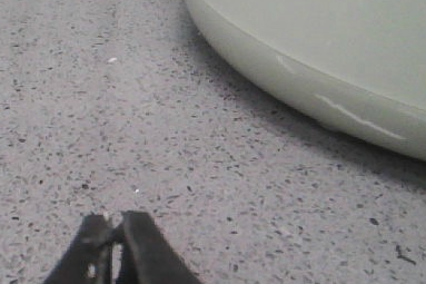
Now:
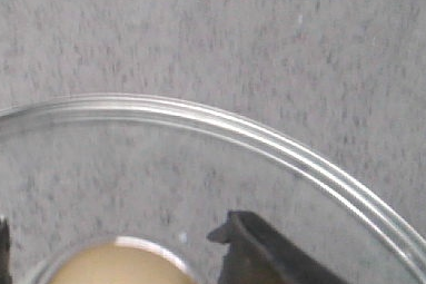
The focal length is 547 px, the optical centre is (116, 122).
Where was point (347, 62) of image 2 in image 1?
out of view
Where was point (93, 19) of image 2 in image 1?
out of view
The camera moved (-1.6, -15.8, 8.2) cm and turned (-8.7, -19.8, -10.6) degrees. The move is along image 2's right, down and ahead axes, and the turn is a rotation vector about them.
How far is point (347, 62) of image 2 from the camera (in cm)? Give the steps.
Same point in image 1: out of view, so can't triangulate
Estimated depth ≈ 30.1 cm
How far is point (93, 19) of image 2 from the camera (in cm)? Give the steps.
Same point in image 1: out of view, so can't triangulate
Estimated depth ≈ 31.9 cm
